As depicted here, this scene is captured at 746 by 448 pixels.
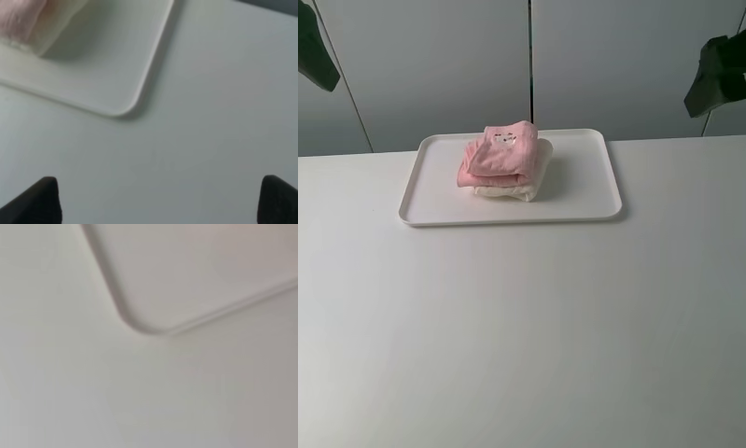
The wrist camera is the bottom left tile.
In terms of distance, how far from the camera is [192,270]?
40.5 cm

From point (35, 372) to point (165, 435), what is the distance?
11.4 cm

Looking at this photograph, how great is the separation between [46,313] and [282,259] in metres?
0.196

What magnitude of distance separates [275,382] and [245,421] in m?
0.039

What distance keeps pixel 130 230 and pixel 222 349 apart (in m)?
0.123

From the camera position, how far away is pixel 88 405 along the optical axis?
39.2cm

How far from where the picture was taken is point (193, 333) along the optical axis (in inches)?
15.73

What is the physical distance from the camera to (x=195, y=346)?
39.8cm

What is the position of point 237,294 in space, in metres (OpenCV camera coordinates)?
(0.071, -0.034, 0.404)

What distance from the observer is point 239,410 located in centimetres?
39.3

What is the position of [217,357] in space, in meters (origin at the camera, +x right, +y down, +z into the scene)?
(0.054, 0.017, 0.398)

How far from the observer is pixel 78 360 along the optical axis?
39.6 cm

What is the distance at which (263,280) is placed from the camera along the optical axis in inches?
15.99

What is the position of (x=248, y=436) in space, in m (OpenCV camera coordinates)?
(0.077, 0.078, 0.391)

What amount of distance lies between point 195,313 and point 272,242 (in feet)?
0.281

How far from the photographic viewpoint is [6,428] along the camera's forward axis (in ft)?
1.278

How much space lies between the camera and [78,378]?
1.294ft

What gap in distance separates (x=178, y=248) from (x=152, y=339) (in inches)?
3.04
